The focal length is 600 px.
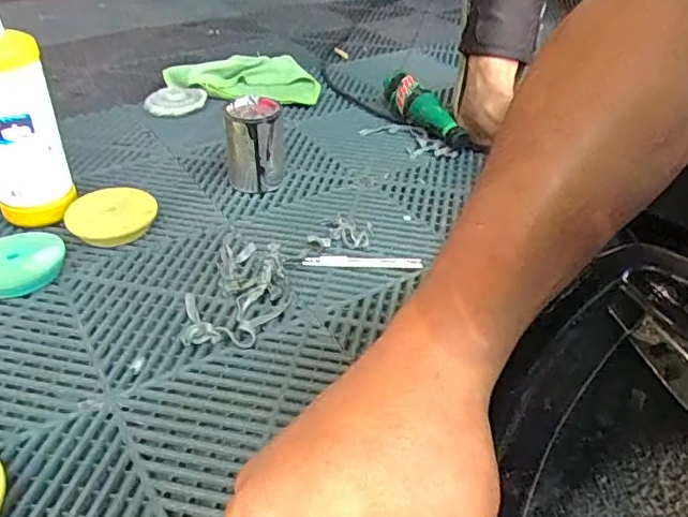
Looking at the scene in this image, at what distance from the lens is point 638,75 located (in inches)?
9.52

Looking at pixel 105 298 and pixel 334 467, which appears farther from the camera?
pixel 105 298

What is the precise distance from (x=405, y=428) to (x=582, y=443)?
0.463 feet

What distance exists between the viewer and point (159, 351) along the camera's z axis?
1.827 feet

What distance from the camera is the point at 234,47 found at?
4.014ft

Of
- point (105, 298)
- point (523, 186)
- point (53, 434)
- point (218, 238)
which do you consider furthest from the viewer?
point (218, 238)

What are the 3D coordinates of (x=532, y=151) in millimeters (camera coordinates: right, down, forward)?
(75, -42, 238)

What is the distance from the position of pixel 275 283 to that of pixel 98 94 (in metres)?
0.602

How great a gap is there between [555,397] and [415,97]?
2.222 feet

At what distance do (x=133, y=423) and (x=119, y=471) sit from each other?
43 millimetres

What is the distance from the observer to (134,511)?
43.4 cm

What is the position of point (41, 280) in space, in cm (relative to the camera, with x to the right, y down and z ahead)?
(-30.4, 2.2, 60.2)

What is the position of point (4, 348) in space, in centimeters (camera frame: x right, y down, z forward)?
(-31.3, 8.2, 55.2)

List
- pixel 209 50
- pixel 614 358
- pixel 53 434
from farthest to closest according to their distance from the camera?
pixel 209 50
pixel 53 434
pixel 614 358

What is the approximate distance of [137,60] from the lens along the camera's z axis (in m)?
1.120

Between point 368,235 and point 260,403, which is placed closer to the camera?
point 260,403

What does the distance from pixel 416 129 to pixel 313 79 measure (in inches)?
9.22

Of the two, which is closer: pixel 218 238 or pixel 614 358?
pixel 614 358

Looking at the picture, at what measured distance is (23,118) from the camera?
631mm

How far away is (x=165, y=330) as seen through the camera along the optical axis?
57.9 centimetres

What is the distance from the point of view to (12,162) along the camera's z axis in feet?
2.127

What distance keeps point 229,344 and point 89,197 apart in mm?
283

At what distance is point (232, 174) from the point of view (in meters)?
0.781
